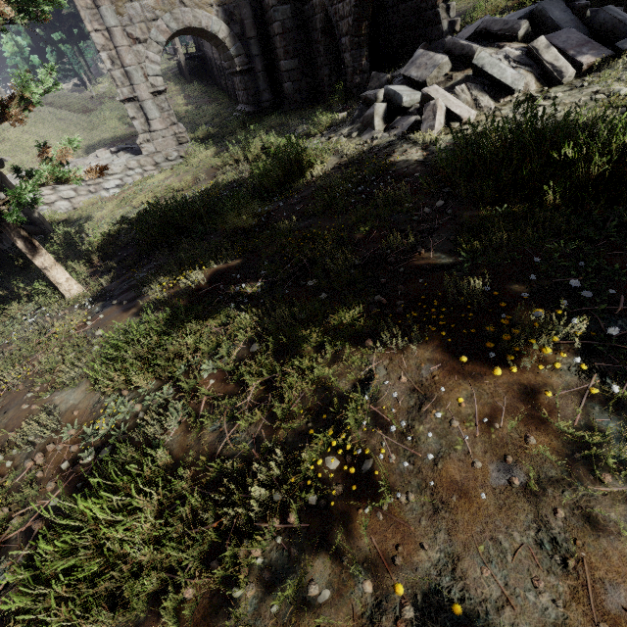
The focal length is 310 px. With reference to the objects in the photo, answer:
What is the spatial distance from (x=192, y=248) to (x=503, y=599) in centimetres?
640

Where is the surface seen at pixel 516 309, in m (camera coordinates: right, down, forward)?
(1.53, -0.03, 2.36)

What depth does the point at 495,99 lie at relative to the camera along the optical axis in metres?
6.07

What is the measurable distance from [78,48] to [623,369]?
52.6 metres

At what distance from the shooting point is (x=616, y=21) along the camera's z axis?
593 centimetres

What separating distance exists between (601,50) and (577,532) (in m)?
8.31

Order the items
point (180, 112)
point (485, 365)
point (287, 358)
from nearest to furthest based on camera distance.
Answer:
point (485, 365) → point (287, 358) → point (180, 112)

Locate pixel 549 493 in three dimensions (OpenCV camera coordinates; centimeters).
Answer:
(125, 96, 167)

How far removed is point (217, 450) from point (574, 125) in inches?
198

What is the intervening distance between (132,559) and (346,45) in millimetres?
13661

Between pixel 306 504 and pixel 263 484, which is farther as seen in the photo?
pixel 263 484

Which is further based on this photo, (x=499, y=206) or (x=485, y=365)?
(x=499, y=206)

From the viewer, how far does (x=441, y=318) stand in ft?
8.80

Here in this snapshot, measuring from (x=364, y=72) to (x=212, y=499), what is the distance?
12.5 metres

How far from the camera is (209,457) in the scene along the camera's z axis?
2.54 meters

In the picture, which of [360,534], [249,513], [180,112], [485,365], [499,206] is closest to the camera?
[360,534]

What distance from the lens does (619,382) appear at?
193 centimetres

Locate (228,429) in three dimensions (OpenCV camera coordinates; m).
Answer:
(-0.72, 0.99, 2.66)

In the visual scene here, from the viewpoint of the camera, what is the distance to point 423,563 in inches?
62.9

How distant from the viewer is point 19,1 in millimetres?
5246

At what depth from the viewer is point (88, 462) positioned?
121 inches

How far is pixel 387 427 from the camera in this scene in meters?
2.18

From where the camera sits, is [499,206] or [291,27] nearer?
[499,206]
